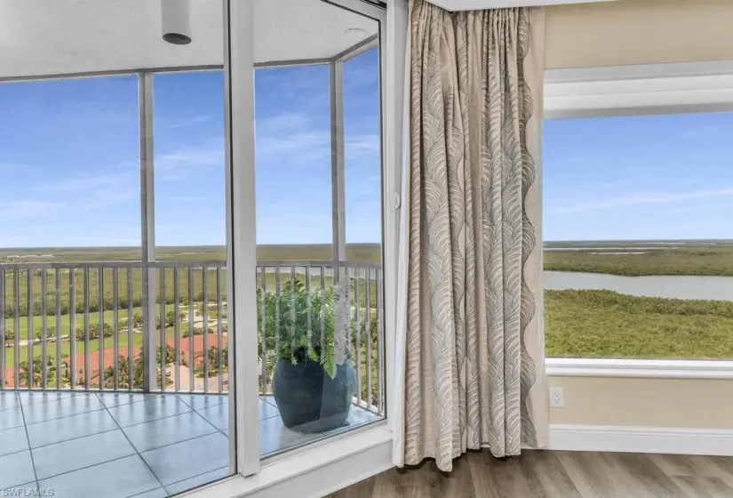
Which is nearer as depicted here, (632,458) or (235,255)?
(235,255)

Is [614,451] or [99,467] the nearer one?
[99,467]

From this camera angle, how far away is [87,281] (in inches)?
65.4

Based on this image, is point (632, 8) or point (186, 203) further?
point (632, 8)

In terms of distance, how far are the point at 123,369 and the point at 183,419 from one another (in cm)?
32

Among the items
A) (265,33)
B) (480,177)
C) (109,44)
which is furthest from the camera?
(480,177)

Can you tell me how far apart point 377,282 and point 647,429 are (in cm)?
165

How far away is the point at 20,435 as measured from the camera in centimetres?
152

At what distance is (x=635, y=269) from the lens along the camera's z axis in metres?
2.75

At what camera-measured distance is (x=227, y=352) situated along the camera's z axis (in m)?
1.93

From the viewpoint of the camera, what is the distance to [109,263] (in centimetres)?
170

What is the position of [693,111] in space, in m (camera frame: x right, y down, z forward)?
(1.84, -0.77, 2.64)

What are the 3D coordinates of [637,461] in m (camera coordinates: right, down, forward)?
(1.39, 1.09, 2.41)

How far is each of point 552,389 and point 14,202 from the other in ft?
8.41

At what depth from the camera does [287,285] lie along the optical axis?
2111mm

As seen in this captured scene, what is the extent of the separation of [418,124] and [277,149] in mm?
715

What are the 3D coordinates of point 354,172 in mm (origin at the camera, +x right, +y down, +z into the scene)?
(-58, -383, 2367)

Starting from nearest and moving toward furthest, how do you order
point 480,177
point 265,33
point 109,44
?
point 109,44, point 265,33, point 480,177

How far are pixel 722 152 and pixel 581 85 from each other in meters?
0.92

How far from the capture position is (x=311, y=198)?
219cm

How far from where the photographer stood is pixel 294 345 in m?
2.15

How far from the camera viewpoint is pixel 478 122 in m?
2.41

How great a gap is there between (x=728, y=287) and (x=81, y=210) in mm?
3272
